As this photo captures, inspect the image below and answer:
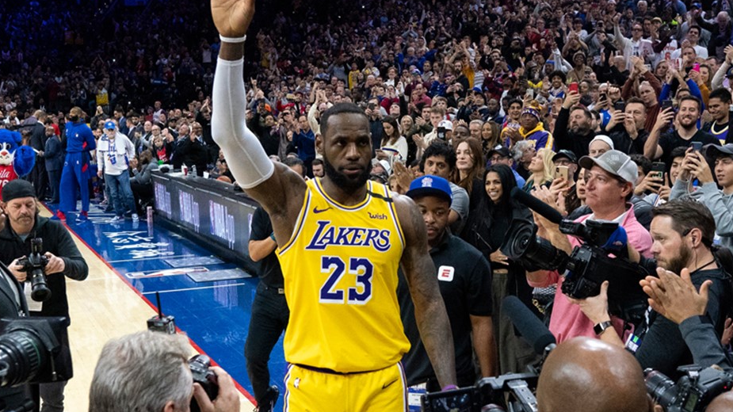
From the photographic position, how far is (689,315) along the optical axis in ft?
9.83

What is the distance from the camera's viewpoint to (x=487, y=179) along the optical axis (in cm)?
585

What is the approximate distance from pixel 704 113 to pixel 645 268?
6.39 meters

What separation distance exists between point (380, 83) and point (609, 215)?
11.3m

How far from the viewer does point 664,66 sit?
35.0 feet

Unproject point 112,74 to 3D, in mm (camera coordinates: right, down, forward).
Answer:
(-8355, -4333, 26311)

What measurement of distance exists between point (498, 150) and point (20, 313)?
446cm

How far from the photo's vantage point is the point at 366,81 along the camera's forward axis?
16.6 metres

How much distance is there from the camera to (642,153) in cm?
761

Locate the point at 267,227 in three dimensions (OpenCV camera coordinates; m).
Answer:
(-0.68, 0.15, 5.56)

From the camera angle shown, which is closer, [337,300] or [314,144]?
[337,300]

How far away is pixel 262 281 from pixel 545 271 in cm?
215

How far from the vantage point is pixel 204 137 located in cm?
1606

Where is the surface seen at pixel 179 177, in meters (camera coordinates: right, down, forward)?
(-3.09, -0.48, 13.30)

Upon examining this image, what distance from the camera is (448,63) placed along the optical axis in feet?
48.4

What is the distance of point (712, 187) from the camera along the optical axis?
514 cm

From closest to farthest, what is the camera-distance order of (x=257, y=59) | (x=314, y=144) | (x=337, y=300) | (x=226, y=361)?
(x=337, y=300) → (x=226, y=361) → (x=314, y=144) → (x=257, y=59)

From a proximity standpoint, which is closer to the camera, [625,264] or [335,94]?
[625,264]

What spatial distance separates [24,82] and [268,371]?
23.3 m

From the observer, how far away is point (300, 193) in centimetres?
331

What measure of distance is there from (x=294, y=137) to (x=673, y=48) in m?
6.18

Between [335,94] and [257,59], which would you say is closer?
[335,94]

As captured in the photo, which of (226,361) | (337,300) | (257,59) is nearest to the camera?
(337,300)
